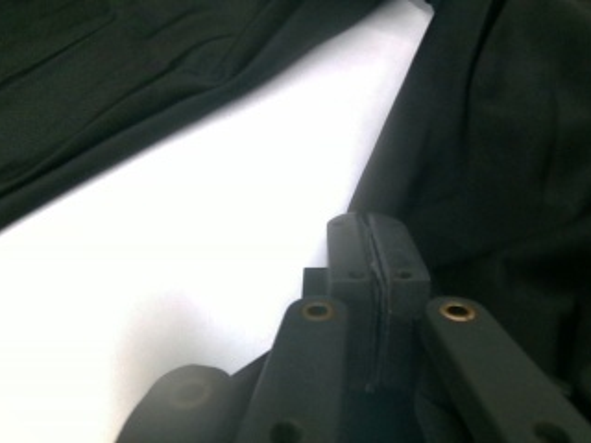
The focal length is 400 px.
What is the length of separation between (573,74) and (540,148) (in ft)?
0.115

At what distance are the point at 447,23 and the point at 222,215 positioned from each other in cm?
10.7

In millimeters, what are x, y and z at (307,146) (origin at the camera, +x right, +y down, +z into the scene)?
(4, -26, 138)

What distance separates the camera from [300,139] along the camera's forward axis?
0.460 feet

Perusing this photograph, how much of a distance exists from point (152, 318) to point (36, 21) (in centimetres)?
15.5

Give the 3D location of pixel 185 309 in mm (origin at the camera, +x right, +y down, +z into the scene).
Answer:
(-33, 27, 125)

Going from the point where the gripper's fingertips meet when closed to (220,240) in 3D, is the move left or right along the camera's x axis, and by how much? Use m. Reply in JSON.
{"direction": "left", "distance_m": 0.041}

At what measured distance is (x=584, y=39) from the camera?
0.129 meters

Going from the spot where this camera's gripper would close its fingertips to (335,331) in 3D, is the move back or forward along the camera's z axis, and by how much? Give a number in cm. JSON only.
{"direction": "back", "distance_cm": 4.6}

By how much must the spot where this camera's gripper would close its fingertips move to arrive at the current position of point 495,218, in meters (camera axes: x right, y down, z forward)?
(0.040, -0.007, 0.000)

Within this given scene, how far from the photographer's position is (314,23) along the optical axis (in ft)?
0.511

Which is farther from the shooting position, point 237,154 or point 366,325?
point 237,154

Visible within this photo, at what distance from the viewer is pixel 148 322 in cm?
12.6

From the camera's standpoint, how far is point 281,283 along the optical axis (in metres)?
0.112

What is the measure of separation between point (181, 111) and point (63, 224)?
5.7cm

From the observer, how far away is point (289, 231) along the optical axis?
127 millimetres

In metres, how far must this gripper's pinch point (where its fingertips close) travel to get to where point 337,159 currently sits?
0.029

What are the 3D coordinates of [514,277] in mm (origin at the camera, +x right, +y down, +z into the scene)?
(60, 15, 105)

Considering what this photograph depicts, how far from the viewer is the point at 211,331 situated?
0.396 ft

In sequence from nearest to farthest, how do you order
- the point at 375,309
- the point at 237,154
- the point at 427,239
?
the point at 375,309 < the point at 427,239 < the point at 237,154

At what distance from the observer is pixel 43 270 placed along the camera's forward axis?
0.460 feet

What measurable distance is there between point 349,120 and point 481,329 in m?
0.086

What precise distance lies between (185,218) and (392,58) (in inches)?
3.57

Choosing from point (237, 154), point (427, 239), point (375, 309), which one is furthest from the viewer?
point (237, 154)

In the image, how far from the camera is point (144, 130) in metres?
0.152

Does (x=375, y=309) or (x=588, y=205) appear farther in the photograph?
(x=588, y=205)

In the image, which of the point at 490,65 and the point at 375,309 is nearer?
the point at 375,309
